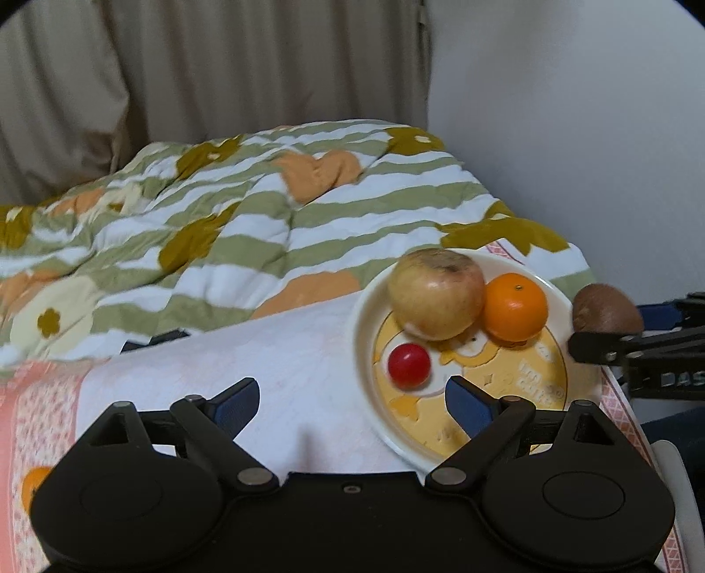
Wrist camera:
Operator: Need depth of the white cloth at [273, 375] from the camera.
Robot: The white cloth at [273, 375] is at a depth of 24.5 cm.
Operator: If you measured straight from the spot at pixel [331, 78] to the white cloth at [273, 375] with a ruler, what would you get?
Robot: The direct distance between the spot at pixel [331, 78] and the white cloth at [273, 375] works out to 123.8 cm.
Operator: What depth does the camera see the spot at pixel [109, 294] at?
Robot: The spot at pixel [109, 294] has a depth from the camera of 54.1 cm.
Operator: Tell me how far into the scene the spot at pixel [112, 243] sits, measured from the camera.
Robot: Relative to the camera, the spot at pixel [112, 243] sits at a depth of 64.3 cm.
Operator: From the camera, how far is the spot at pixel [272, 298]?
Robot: The camera sees the spot at pixel [272, 298] at a depth of 52.1 cm.
